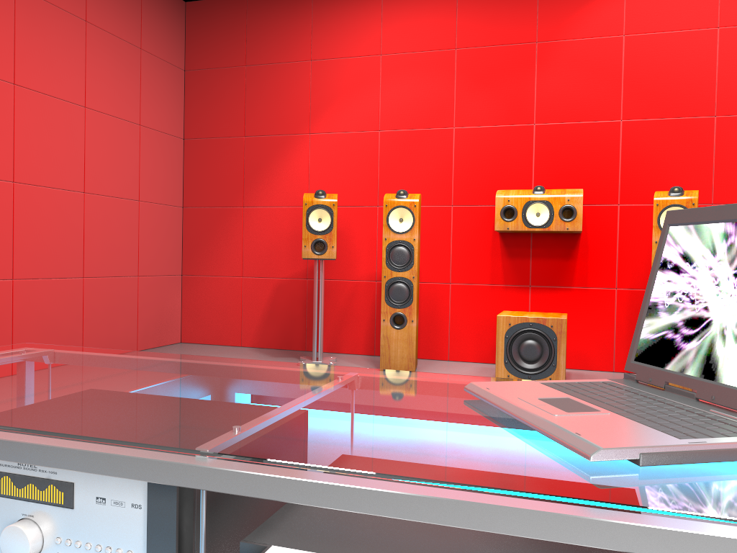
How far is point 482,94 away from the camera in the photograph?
4.03 meters

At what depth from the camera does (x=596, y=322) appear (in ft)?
12.6

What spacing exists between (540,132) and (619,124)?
1.49 ft

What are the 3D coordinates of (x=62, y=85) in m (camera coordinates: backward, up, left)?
(-3.57, 1.07, 1.71)

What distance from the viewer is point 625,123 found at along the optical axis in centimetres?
378

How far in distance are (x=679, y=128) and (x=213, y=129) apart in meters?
3.07

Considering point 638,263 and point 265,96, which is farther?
point 265,96

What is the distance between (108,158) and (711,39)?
362cm

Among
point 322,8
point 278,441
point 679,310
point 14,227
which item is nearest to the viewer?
point 278,441

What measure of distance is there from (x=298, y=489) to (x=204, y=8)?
4.68 metres

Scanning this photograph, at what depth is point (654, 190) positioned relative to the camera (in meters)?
3.74

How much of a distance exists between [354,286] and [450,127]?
122cm

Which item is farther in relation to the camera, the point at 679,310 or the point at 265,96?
the point at 265,96

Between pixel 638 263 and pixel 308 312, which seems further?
pixel 308 312

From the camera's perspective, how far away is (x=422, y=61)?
4145mm

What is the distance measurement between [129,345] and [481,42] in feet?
9.81

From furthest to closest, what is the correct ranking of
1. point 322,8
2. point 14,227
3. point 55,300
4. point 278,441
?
point 322,8 > point 55,300 > point 14,227 > point 278,441

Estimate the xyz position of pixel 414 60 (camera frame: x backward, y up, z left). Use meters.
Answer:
(-4.16, 1.40, -0.30)

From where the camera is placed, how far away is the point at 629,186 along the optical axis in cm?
378

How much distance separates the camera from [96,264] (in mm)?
3861

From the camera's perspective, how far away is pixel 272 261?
4.49 metres

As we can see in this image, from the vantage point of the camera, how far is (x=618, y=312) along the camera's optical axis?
12.5ft

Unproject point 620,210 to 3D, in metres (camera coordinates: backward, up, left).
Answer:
(-3.80, 0.39, -1.50)
